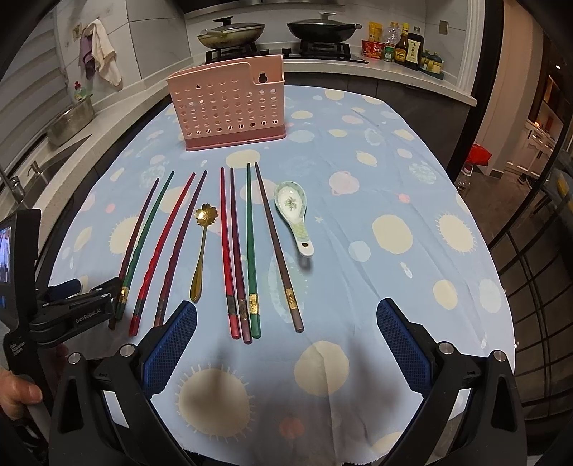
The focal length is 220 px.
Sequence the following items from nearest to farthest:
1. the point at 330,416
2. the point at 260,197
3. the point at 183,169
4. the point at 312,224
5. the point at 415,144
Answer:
the point at 330,416 → the point at 312,224 → the point at 260,197 → the point at 183,169 → the point at 415,144

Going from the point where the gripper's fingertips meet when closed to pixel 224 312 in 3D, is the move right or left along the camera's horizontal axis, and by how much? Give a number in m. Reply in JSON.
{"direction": "left", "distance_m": 0.058}

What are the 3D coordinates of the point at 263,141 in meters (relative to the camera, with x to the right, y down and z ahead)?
(-0.042, -0.169, 0.349)

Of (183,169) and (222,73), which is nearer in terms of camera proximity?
(222,73)

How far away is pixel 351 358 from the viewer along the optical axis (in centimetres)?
15.9

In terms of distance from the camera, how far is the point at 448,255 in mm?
213

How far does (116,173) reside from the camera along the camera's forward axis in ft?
1.043

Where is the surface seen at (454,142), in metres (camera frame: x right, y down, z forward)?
(0.839, -0.493, 0.800)

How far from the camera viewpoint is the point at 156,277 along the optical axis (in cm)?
20.6

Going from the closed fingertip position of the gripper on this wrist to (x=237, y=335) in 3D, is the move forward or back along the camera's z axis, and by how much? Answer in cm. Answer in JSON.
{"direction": "forward", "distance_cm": 4.0}

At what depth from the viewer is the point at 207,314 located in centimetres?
18.4

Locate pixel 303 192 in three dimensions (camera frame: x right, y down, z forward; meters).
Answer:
(0.019, -0.059, 0.264)

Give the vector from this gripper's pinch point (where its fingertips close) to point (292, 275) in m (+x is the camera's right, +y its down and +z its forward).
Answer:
(0.003, -0.004, 0.078)

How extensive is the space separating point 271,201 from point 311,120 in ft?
0.785

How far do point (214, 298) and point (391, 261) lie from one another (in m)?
0.179

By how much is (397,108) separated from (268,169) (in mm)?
775

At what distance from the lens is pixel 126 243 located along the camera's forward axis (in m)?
0.233

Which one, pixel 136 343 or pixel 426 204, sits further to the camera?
pixel 426 204

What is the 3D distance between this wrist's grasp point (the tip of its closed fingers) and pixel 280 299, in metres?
0.067

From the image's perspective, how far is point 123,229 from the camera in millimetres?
246

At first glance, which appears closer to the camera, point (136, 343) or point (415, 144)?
point (136, 343)

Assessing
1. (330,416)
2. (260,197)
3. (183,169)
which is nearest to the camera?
(330,416)

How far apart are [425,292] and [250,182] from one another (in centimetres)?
24.7

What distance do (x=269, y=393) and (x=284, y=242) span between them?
145mm

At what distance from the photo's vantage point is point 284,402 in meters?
0.140

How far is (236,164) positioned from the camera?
31.0 centimetres

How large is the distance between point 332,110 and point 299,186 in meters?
0.288
